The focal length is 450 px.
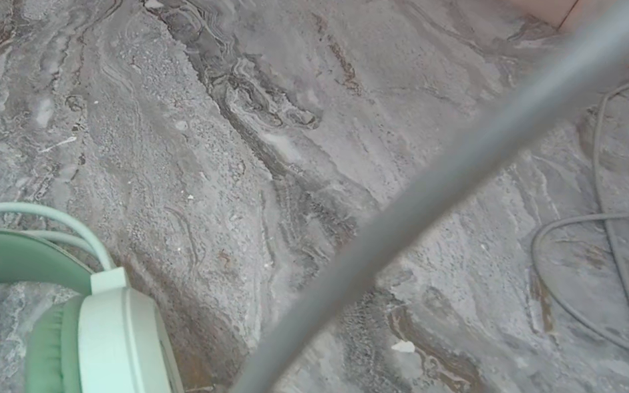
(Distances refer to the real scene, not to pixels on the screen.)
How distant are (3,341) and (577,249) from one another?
361 mm

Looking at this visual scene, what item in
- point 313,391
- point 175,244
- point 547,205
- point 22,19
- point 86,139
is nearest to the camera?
point 313,391

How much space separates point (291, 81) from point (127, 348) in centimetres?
30.4

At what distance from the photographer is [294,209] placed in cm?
31.5

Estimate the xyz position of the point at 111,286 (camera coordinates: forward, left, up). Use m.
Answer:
(0.180, 0.089, -0.037)

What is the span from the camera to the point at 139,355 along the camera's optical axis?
136mm

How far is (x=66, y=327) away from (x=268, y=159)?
216 mm

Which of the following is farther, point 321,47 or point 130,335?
point 321,47

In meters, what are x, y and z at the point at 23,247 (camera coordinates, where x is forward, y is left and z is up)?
(0.202, 0.150, -0.024)

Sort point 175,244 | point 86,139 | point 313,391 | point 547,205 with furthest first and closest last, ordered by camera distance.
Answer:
point 547,205 > point 86,139 > point 175,244 > point 313,391

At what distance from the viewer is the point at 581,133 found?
420mm

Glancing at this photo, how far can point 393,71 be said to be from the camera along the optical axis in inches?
17.15

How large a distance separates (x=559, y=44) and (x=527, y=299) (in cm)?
28.9

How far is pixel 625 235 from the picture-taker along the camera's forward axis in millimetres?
358

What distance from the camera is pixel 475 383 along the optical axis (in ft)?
0.871

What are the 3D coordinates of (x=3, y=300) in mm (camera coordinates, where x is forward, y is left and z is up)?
(228, 184, -58)

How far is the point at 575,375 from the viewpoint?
0.282m

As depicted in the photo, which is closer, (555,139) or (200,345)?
(200,345)

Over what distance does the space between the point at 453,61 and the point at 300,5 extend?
15.6cm

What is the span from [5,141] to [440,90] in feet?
1.183

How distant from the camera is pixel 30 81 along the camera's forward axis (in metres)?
0.345

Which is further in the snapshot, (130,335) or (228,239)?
(228,239)

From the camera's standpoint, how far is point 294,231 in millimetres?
303
